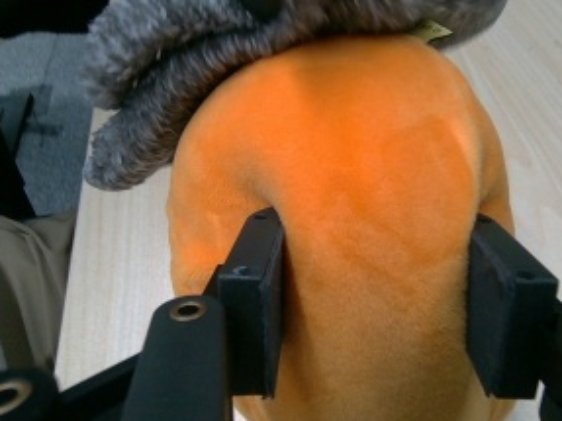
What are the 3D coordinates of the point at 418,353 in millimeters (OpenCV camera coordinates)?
(27, 29, 83)

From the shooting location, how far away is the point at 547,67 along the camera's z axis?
292 mm

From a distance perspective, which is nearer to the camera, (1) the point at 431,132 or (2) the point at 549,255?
(1) the point at 431,132

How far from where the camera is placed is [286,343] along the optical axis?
9.1 cm

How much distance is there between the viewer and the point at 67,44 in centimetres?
154.4

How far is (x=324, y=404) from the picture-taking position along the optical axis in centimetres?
8.7

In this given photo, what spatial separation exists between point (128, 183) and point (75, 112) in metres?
1.32

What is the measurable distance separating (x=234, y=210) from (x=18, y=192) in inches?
18.34

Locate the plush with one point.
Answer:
(351, 208)

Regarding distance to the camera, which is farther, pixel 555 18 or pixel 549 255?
pixel 555 18

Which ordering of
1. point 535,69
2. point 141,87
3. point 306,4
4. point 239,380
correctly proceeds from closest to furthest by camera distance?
1. point 239,380
2. point 306,4
3. point 141,87
4. point 535,69

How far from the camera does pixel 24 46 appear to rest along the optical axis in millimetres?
1550

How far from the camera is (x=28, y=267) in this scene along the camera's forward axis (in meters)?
0.31

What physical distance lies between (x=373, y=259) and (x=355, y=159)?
20 millimetres

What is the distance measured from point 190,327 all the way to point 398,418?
49mm

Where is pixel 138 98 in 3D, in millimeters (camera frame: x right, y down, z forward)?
(-44, -35, 137)

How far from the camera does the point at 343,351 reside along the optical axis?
8.4cm

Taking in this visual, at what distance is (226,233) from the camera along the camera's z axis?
4.23 inches

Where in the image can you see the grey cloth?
(204, 42)
